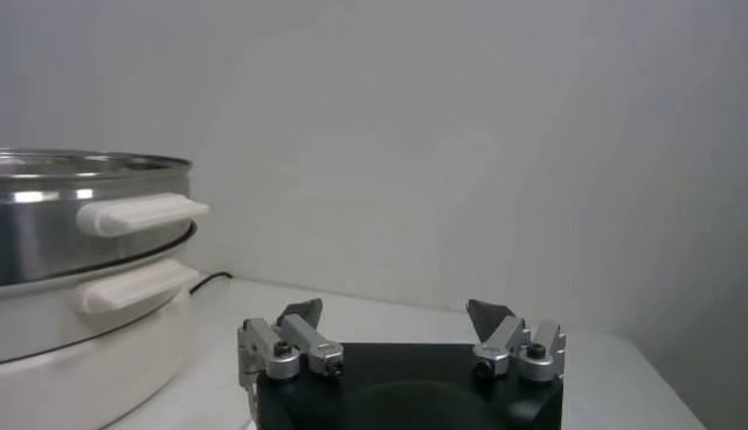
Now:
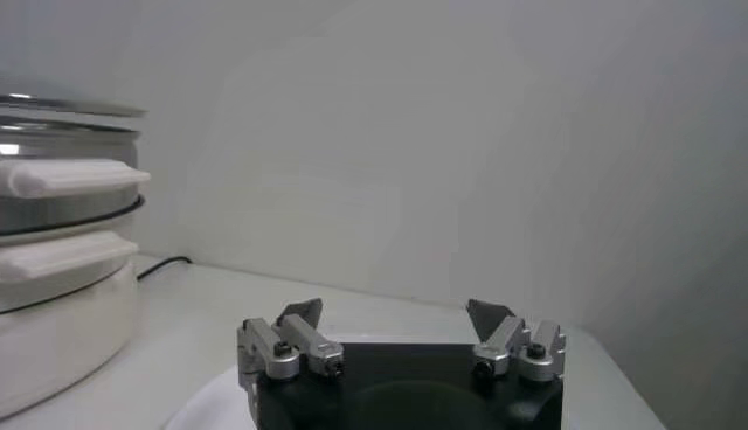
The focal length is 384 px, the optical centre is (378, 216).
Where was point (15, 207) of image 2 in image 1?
[98, 244]
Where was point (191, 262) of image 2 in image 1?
[231, 277]
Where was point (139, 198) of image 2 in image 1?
[192, 224]
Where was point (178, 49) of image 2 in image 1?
[214, 75]
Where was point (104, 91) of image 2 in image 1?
[146, 117]
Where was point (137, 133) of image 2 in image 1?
[190, 165]
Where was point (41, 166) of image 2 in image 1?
[119, 208]
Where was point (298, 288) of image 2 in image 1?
[333, 299]
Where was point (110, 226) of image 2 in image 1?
[170, 254]
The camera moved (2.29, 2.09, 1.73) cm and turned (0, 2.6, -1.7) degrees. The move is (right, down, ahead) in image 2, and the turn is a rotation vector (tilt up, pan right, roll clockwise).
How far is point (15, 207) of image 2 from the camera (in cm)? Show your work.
In image 1: (98, 244)
Lens distortion: small
With the camera's turn undone = (98, 244) rotated by (0, -2.6, 1.7) degrees = (70, 236)
Parallax in x = 70 − 15 = 55 px
Pixels from centre = 70 − 378 = -308 px
Depth = (focal length × move right − pixels from centre × move ahead) ÷ parallax = (384 × 2.29 − (-308) × 1.73) ÷ 55 = (879.36 − (-532.84)) ÷ 55 = 1412.2 ÷ 55 = 25.7 cm
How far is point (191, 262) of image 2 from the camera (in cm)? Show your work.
In image 1: (231, 277)
Lens distortion: small
With the camera's turn undone = (231, 277) rotated by (0, -2.6, 1.7) degrees = (209, 273)
Parallax in x = 209 − 191 = 18 px
Pixels from centre = 209 − 378 = -169 px
Depth = (focal length × move right − pixels from centre × move ahead) ÷ parallax = (384 × 2.29 − (-169) × 1.73) ÷ 18 = (879.36 − (-292.37)) ÷ 18 = 1171.73 ÷ 18 = 65.1 cm
